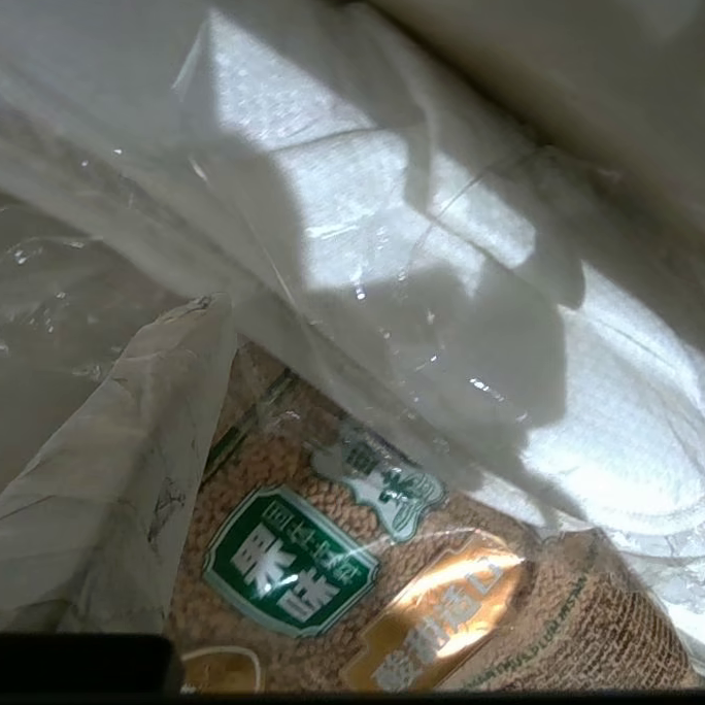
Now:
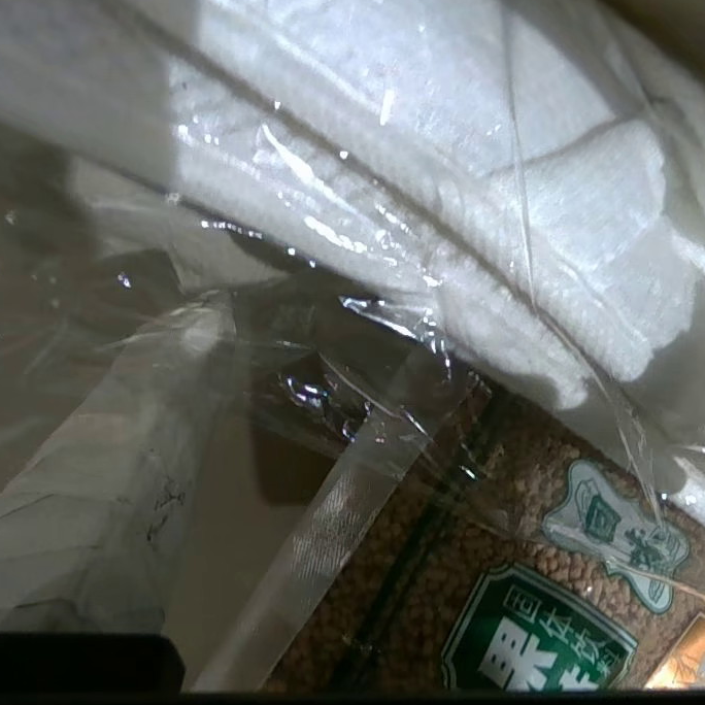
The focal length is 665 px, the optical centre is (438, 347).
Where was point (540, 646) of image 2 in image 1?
[282, 548]
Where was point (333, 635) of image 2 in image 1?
hidden
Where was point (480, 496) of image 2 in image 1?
[268, 431]
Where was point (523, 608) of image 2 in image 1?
[277, 519]
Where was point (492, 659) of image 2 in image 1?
[242, 553]
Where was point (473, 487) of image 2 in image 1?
[264, 424]
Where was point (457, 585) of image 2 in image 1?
[232, 496]
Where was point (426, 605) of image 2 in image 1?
[205, 508]
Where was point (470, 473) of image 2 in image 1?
[259, 412]
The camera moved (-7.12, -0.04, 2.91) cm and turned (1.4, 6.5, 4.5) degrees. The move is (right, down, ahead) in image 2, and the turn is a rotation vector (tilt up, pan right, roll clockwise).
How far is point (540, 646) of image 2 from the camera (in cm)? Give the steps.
Same point in image 1: (282, 548)
Lens distortion: small
With the camera's turn undone = (282, 548) rotated by (-1.4, -6.5, -4.5) degrees = (216, 588)
Shift in x = 216 - 540 = -324 px
Pixels from centre = 216 - 438 = -222 px
Depth = (focal length × move right - pixels from centre × move ahead) / shift = (665 × (-7.12) - (-222) × 2.91) / (-324) = (-4734.8 - (-646.02)) / (-324) = -4088.78 / (-324) = 12.6 cm
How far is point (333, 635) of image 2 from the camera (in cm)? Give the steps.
Same point in image 1: hidden, so can't triangulate
Depth ≈ 12.6 cm
